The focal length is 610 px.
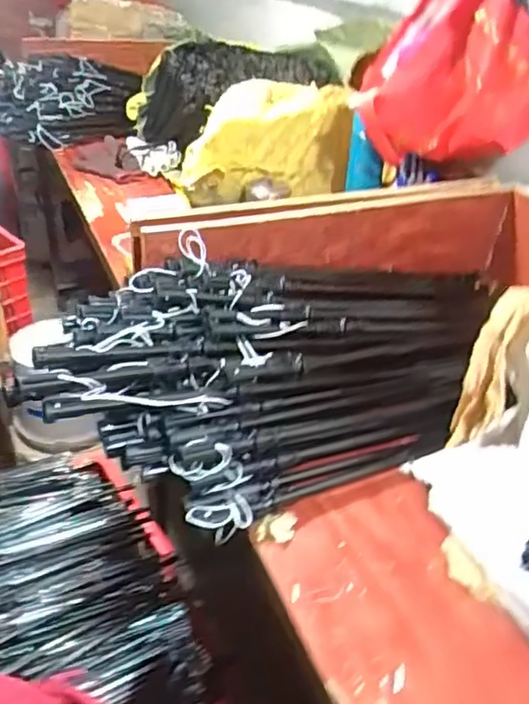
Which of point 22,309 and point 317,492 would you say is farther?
point 22,309

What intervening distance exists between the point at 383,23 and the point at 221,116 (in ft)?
1.738

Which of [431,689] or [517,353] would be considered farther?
[517,353]

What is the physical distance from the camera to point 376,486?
2.107ft

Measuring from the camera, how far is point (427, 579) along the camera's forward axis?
1.805ft

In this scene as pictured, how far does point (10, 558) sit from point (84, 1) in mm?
1818

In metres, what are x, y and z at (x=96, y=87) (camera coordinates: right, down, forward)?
(-0.439, -0.691, 1.607)

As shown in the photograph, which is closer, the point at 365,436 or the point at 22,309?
the point at 365,436

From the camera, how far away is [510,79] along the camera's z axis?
37.57 inches

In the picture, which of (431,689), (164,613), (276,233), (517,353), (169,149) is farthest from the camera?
(169,149)

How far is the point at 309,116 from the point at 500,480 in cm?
80.8

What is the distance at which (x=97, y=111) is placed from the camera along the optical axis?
158.2cm

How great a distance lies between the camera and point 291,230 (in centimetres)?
83.8

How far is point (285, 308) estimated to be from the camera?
2.388 ft

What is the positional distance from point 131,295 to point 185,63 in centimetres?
99.9

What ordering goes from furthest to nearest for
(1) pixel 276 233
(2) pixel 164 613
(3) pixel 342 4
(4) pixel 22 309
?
1. (4) pixel 22 309
2. (3) pixel 342 4
3. (1) pixel 276 233
4. (2) pixel 164 613

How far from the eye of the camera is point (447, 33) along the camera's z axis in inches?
37.57

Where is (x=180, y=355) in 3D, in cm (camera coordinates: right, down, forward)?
(-8.6, 0.3, 62.2)

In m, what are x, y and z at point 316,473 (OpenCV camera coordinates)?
(0.053, 0.125, 0.628)

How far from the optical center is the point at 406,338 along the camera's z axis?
2.615ft

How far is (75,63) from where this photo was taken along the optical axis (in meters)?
1.640

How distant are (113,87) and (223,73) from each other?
0.416 m

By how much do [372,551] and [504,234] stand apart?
0.657 m
